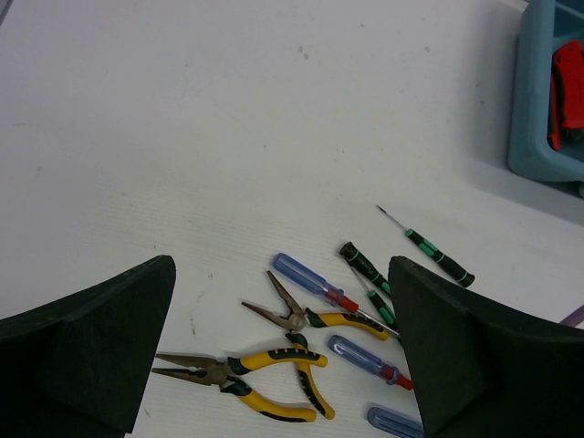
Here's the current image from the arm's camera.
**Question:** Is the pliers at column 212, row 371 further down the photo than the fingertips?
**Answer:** Yes.

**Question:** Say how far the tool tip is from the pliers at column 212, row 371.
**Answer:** That's about 0.227 meters.

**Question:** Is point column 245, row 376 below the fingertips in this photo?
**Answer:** Yes.

